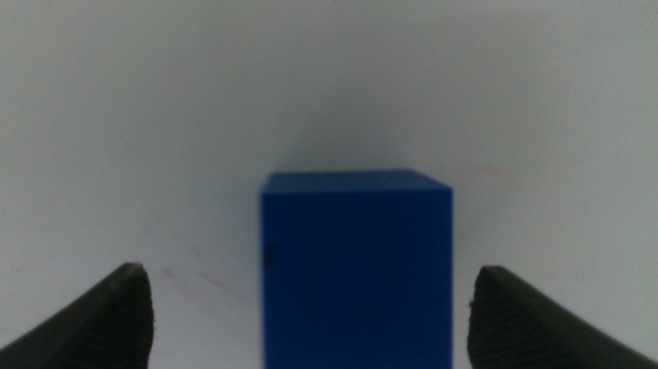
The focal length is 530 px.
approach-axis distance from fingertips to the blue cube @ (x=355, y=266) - 18 mm
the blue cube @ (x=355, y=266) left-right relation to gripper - right
